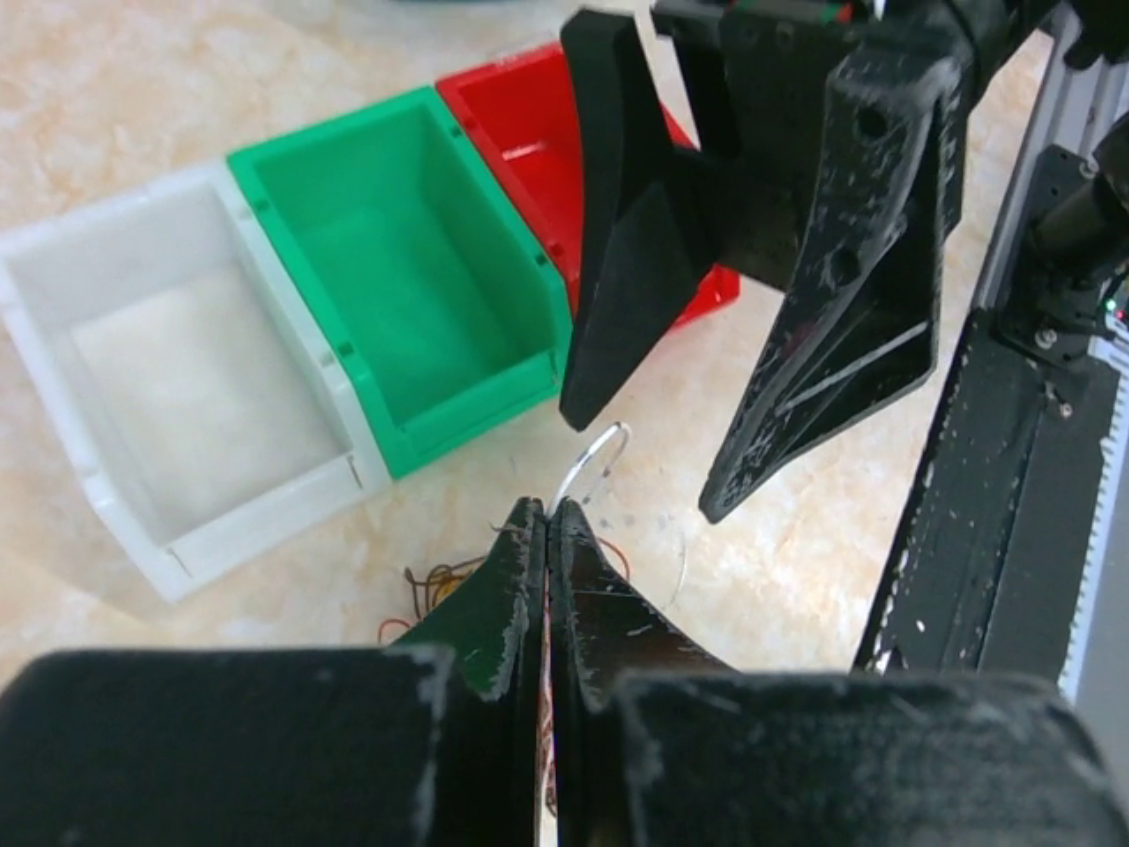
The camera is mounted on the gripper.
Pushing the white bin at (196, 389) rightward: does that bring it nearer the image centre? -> yes
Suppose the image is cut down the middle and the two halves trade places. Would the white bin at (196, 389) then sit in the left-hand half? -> no
